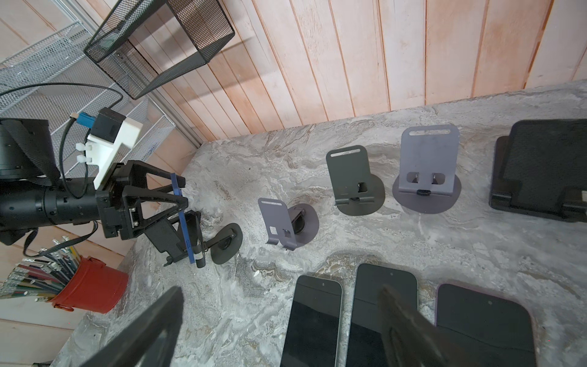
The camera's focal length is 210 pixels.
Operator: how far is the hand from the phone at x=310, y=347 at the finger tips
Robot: 9.2in
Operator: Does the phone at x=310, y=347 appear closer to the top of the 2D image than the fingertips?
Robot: no
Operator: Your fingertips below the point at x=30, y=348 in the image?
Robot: no
